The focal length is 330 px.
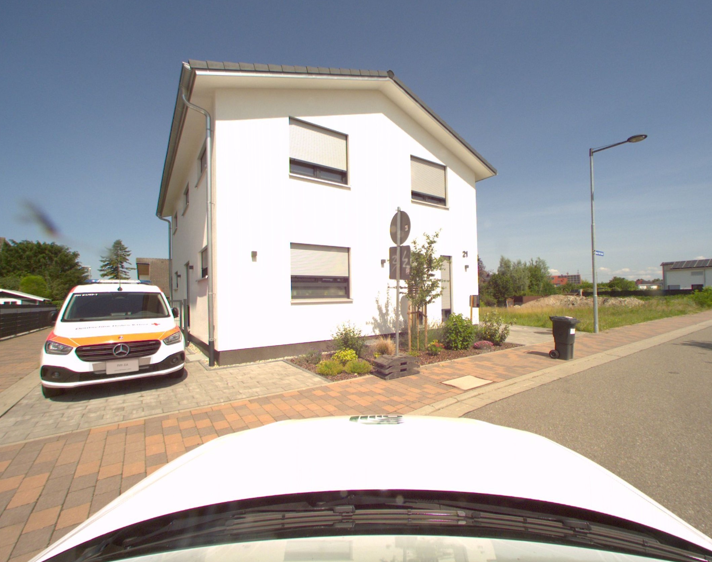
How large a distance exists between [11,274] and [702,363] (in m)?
44.5

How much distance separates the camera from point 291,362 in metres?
7.03

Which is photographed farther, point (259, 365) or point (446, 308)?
point (446, 308)

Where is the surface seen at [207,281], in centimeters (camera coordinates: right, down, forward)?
(-356, 2, 800)

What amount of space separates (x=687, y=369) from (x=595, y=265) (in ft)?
19.6

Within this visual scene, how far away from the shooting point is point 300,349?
783cm

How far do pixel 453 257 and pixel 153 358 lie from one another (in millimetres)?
8974

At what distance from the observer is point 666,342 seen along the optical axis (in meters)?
8.89

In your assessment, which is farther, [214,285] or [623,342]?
[623,342]

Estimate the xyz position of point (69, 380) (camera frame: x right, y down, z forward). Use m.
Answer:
(-3.92, 1.35, 4.62)

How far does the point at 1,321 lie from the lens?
14.3 metres

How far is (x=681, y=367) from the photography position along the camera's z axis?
6.05 metres

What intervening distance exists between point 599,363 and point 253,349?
24.3 ft

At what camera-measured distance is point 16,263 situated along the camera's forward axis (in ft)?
103

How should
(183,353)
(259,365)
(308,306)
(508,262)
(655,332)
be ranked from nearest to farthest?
(183,353)
(259,365)
(308,306)
(655,332)
(508,262)

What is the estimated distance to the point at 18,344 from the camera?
41.9ft

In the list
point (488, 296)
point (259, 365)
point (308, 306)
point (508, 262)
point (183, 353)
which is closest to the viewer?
point (183, 353)

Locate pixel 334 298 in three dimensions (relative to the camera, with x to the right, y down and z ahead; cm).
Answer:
(-57, 46, 865)

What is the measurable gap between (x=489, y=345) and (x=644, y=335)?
639 cm

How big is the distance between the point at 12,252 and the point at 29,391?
122 ft

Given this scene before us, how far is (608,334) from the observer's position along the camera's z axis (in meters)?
10.4

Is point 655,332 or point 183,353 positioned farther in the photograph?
point 655,332

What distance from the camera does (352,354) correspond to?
6508 millimetres
